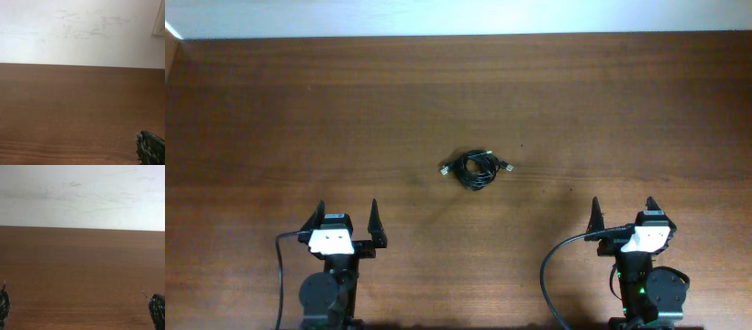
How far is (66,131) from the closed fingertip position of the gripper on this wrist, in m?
0.234

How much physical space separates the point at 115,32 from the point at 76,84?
0.259 m

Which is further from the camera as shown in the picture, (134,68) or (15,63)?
(134,68)

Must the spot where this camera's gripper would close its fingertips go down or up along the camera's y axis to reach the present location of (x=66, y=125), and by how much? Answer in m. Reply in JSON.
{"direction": "down", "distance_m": 0.061}

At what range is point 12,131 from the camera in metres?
0.298

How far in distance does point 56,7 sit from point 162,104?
0.459 metres

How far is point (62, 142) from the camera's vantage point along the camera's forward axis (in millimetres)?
291

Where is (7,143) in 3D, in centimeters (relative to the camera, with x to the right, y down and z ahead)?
(-14.5, 11.8, 27.2)

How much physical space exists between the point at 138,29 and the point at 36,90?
439 millimetres

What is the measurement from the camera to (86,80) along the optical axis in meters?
0.525

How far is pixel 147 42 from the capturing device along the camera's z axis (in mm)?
614

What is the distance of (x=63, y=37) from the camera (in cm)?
57.0

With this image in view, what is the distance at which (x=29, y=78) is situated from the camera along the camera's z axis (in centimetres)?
49.7

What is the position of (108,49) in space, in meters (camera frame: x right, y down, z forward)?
(0.103, -0.134, 0.612)

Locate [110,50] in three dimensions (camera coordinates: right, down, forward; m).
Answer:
(0.112, -0.129, 0.616)

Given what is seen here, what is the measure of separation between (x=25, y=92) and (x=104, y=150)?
0.270 meters

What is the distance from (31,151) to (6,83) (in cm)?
27.4

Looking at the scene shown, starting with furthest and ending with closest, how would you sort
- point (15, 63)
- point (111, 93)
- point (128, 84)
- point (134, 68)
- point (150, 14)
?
point (134, 68) → point (15, 63) → point (150, 14) → point (128, 84) → point (111, 93)

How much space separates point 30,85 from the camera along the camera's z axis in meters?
0.457

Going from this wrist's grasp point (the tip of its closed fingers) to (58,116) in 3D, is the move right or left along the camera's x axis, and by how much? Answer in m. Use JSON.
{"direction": "left", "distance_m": 0.049}

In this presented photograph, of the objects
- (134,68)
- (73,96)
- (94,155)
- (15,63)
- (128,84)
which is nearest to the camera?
(94,155)

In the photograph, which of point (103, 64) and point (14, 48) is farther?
point (103, 64)

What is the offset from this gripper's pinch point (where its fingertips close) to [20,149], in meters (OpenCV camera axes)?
(-0.106, 0.090, 0.171)

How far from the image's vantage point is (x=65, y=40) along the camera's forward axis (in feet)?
1.892

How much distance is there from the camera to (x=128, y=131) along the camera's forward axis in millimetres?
338

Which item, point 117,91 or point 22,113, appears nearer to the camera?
point 22,113

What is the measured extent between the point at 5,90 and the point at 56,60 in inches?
9.90
